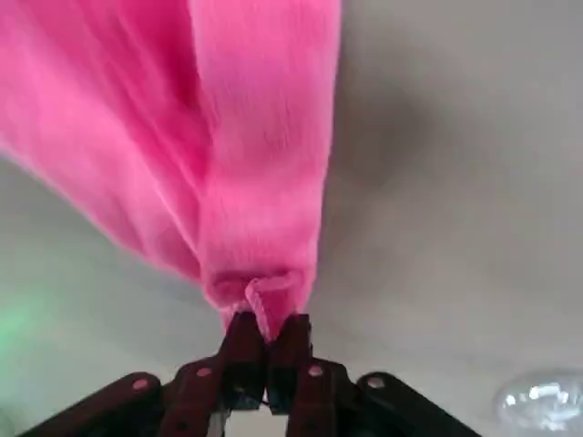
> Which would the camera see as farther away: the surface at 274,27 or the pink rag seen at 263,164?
the pink rag seen at 263,164
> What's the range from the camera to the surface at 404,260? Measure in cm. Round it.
19 cm
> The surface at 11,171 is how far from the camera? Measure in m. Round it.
0.18 m
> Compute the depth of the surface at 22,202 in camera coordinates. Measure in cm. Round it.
19 cm
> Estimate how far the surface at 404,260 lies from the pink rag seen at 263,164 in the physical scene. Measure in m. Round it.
0.09 m
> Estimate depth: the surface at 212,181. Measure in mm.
155 mm
